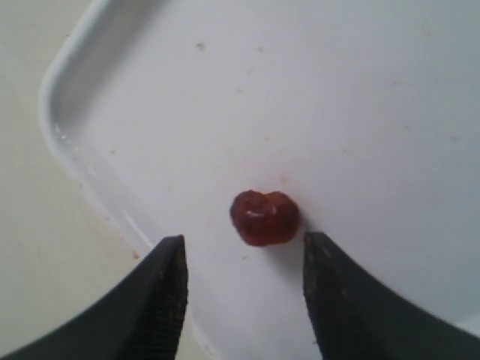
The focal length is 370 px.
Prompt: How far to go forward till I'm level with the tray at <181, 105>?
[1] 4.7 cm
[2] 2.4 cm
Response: [1]

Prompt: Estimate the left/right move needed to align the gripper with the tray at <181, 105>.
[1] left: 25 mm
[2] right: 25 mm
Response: [1]

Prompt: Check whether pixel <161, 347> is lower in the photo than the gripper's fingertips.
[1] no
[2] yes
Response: [2]

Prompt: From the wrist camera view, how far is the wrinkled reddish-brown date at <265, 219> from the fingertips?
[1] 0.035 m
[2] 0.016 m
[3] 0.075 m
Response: [2]

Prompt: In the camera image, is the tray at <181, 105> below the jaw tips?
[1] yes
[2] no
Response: [2]

